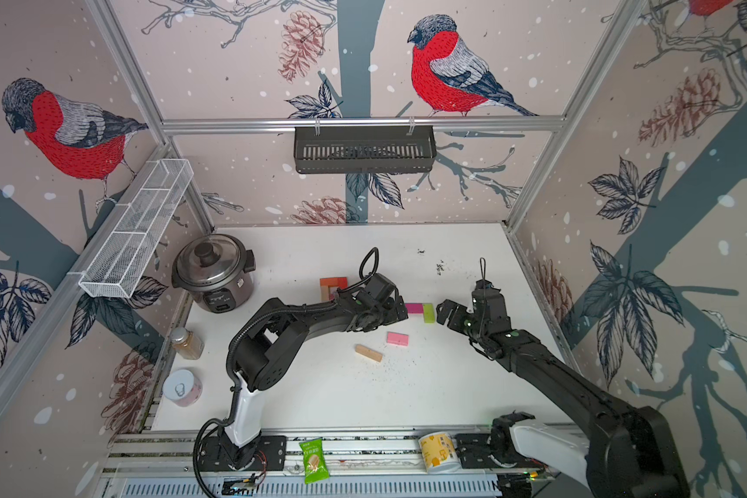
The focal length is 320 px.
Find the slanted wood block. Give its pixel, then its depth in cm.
(362, 350), 90.6 cm
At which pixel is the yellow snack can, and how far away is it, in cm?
(440, 454), 68.6 cm
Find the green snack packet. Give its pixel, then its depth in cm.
(314, 449), 74.2 cm
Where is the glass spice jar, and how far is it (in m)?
(185, 342), 0.843 m
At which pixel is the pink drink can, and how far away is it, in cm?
(181, 386), 80.1 cm
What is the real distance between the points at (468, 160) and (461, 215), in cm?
24.5
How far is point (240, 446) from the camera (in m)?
0.625
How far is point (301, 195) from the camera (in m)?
1.181
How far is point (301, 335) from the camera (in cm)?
50.6
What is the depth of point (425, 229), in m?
1.268
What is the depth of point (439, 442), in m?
0.701
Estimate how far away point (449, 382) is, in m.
0.865
